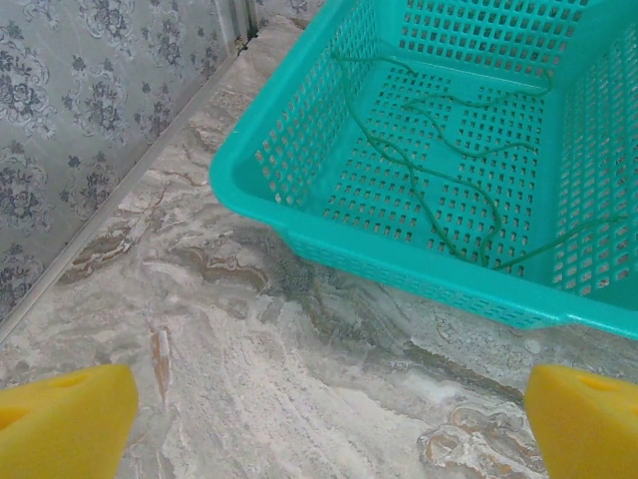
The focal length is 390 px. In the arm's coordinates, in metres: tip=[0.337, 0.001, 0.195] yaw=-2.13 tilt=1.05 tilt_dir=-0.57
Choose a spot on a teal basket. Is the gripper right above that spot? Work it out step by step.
Teal basket: at (297, 169)
Where the gripper would land: (327, 461)
Offset right in the picture ≈ -0.023 m
Offset up in the picture ≈ 0.199 m
Picture right, in the arm's axes = (cos(yaw), sin(yaw)) = (cos(-2.13), sin(-2.13)) = (-0.531, -0.848)
Picture up, in the arm's axes = (-sin(yaw), cos(yaw)) = (0.848, -0.531)
Move = offset right × picture right + offset up × picture up = -0.023 × (-0.531, -0.848) + 0.199 × (0.848, -0.531) = (0.181, -0.086) m
Goal = tip + move = (0.337, 0.001) + (0.181, -0.086) = (0.518, -0.085) m
Length of the move = √(0.181² + (-0.086)²) = 0.200 m
Lined up (within 0.02 m)? 0.200 ≥ 0.02, so no
